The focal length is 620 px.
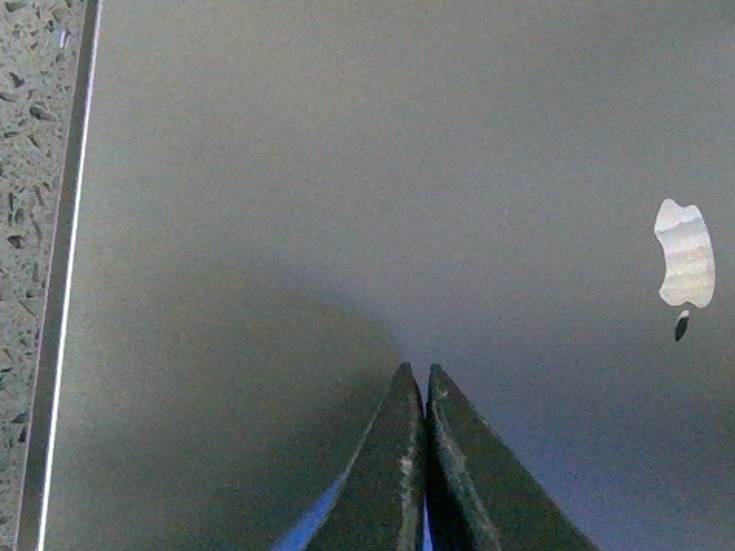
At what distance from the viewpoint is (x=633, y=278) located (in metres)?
0.143

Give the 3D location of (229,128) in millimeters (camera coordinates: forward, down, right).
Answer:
(92, -22, -21)

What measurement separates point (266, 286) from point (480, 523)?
0.151ft

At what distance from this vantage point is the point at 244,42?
0.094 m

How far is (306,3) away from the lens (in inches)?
3.87

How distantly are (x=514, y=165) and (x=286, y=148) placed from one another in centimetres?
4.9

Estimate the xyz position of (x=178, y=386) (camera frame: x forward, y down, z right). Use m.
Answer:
(0.088, 0.016, -0.027)

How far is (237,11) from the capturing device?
9.3 centimetres

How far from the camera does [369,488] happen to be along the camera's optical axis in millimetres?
69

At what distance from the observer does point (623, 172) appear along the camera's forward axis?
0.143 meters

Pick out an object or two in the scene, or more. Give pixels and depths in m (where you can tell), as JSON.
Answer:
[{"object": "logo", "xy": [686, 253]}, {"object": "lid", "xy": [369, 156], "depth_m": 0.103}]

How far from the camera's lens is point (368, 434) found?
78 mm

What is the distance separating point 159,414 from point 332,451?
0.093ft

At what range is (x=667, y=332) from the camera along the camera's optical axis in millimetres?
151

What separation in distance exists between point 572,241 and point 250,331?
7.3 cm
